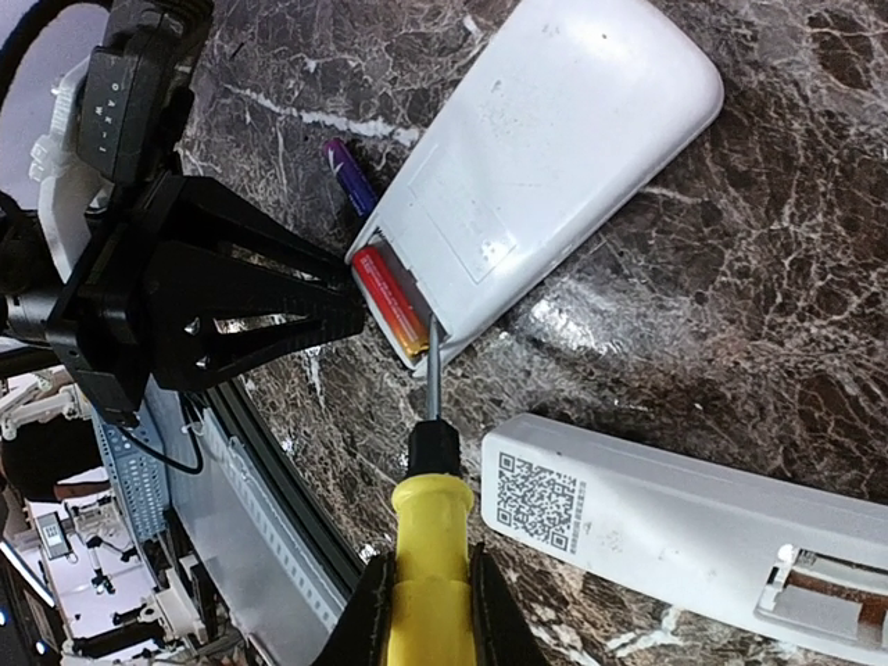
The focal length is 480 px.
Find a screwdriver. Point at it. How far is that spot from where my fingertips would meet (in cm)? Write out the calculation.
Where the fingertips would meet: pixel (432, 574), depth ≈ 9.4 cm
Screwdriver: pixel (433, 500), depth ≈ 9.8 cm
Forward = object depth - fingertip depth = 9.8 - 9.4 = 0.4 cm
Right of the fingertips ≈ 0.0 cm
Down from the fingertips ≈ -1.6 cm
Straight-line distance = √(forward² + right² + down²) = √(0.4² + 0.0² + (-1.6)²) = 1.6 cm
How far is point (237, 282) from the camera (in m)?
0.15
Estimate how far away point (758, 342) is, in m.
0.09
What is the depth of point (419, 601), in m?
0.07
